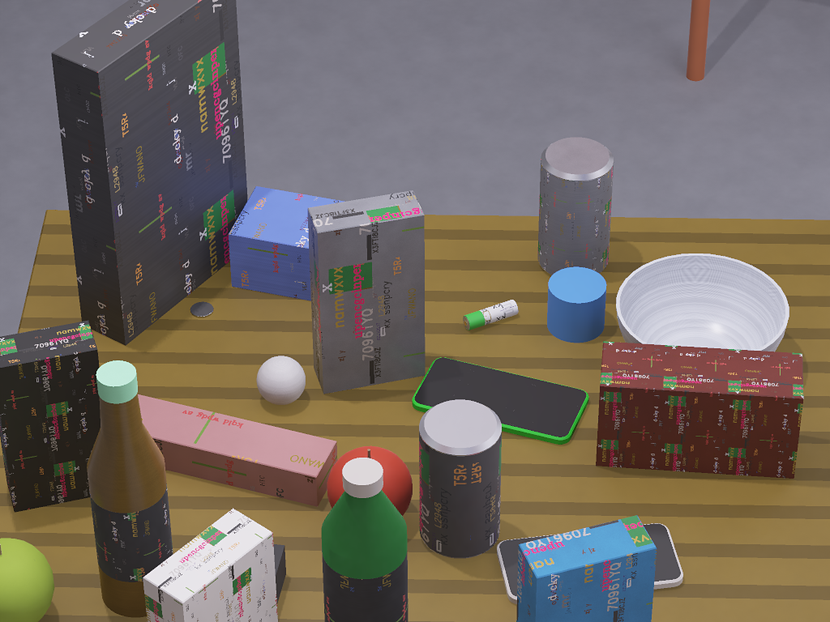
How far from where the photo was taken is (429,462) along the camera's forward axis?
6.704ft

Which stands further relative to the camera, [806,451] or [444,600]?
[806,451]

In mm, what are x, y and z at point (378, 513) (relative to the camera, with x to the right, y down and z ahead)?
(-27, 150, 1901)

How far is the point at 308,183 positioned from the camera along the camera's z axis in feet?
12.271

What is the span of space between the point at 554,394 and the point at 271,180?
61.43 inches

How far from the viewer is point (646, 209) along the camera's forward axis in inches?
145.16

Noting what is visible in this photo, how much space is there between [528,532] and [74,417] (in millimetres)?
385

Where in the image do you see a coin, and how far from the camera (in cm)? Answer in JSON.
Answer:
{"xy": [201, 309], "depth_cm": 234.9}

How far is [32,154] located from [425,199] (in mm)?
591

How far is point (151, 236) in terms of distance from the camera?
7.483ft

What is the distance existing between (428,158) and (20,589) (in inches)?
73.77

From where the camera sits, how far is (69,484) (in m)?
2.143

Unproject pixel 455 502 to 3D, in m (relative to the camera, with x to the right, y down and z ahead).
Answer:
(0.032, 0.153, 2.055)

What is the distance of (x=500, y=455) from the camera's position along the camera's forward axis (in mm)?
2057

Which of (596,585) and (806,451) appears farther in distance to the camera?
(806,451)

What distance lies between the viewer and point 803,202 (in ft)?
12.134

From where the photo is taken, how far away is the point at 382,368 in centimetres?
225.9
